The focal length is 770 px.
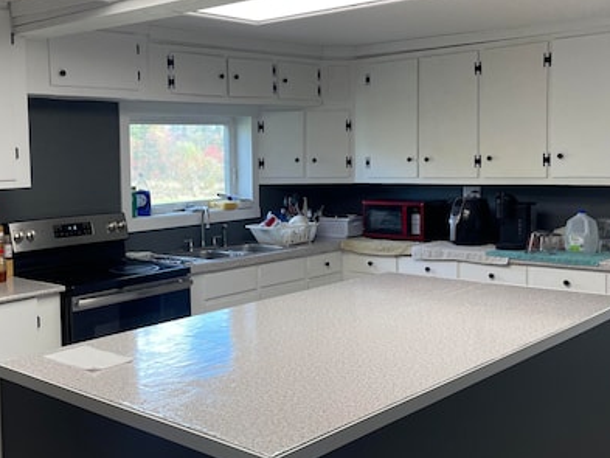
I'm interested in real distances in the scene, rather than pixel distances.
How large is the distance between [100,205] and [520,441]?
9.06ft

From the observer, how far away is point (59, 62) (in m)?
3.64

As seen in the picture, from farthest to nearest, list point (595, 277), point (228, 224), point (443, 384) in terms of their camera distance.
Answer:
1. point (228, 224)
2. point (595, 277)
3. point (443, 384)

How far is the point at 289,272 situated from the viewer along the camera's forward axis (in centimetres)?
482

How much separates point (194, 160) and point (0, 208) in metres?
1.56

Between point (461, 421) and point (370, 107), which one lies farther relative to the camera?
point (370, 107)

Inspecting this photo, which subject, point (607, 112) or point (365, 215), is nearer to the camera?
point (607, 112)

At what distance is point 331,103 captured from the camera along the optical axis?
5222 millimetres

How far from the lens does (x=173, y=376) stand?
6.53 feet

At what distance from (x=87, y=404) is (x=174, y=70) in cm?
275

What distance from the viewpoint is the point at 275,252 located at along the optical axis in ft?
15.6

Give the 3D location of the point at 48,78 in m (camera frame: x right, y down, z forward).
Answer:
(-1.23, -0.72, 3.61)

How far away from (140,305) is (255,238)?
156 centimetres

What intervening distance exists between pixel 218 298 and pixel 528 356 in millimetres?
2348

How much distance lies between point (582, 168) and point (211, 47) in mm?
2214

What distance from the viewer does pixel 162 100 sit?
13.8 ft

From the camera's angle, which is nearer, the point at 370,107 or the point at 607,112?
the point at 607,112

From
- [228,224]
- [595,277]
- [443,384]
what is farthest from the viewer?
[228,224]

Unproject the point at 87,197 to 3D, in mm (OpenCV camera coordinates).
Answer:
(-1218, -174, 4235)

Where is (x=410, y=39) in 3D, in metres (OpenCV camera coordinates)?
(0.67, -1.20, 4.90)

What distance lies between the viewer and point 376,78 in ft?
16.8

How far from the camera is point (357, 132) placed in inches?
207

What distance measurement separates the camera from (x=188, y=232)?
491cm
